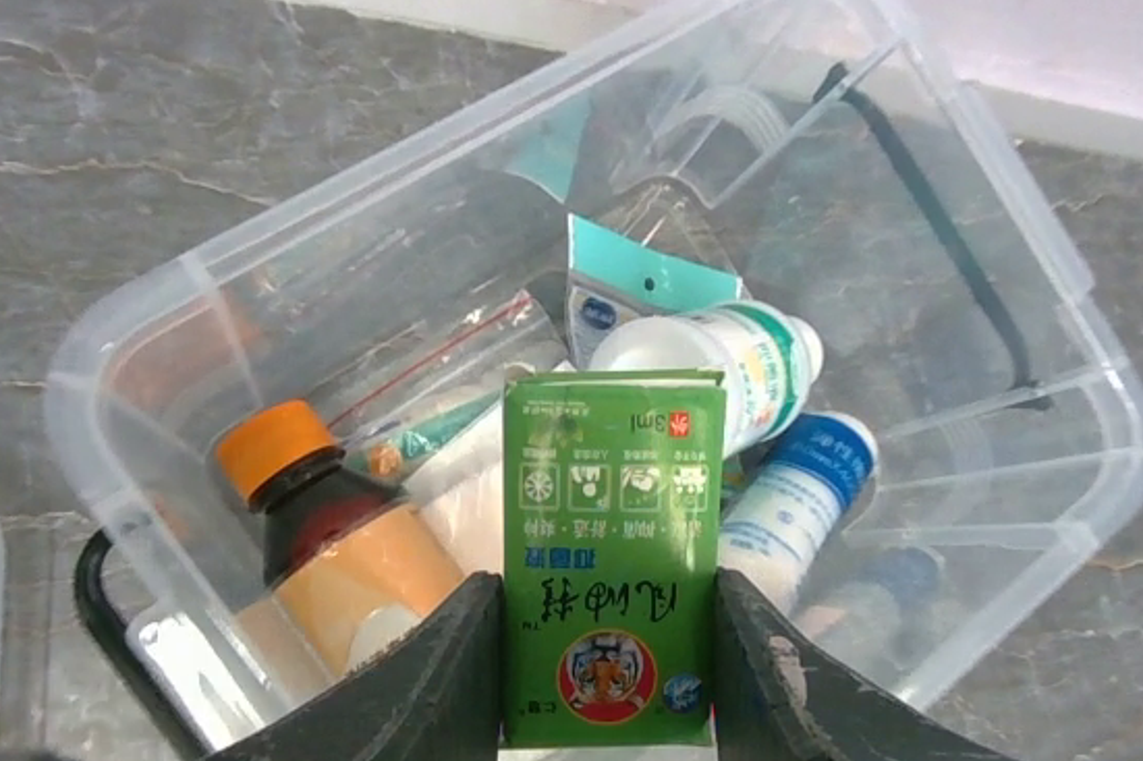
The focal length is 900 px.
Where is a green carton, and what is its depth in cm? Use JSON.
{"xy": [612, 434], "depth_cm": 12.8}
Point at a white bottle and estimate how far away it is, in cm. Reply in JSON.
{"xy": [741, 341], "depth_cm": 25.5}
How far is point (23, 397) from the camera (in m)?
0.26
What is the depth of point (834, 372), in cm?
33.8
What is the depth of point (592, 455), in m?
0.13
